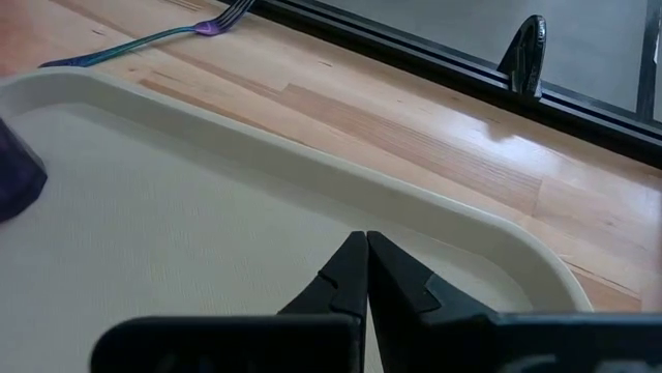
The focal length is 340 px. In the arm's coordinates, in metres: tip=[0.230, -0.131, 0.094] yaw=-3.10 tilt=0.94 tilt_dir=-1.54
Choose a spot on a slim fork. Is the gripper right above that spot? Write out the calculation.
Slim fork: at (145, 41)
Going straight down, the gripper lands at: (357, 315)
Error right in the image ≈ -0.200 m
Error up in the image ≈ 0.252 m
Image right, in the arm's axes = (cos(yaw), sin(yaw)) = (cos(-3.10), sin(-3.10)) = (-0.999, -0.042)
Image up, in the arm's axes = (-sin(yaw), cos(yaw)) = (0.042, -0.999)
Move = error right * image right + error up * image up = -0.200 * (-0.999, -0.042) + 0.252 * (0.042, -0.999) = (0.210, -0.243) m
Target = tip + move = (0.230, -0.131) + (0.210, -0.243) = (0.440, -0.374) m
Distance to move = sqrt(0.210^2 + (-0.243)^2) = 0.321 m
Lined up (within 0.02 m)? 0.321 >= 0.02, so no
